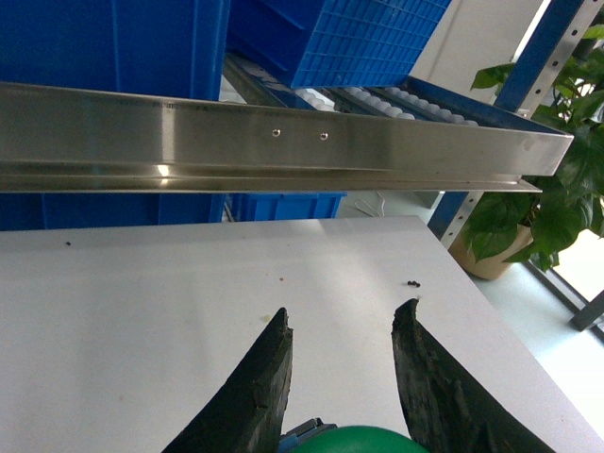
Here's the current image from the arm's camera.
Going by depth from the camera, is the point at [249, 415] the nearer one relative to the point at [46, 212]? Yes
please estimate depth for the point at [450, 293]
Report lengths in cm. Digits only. 51.2
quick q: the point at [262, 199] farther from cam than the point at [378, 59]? Yes
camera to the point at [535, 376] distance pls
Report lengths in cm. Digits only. 44.1
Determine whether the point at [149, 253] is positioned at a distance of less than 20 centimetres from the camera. No
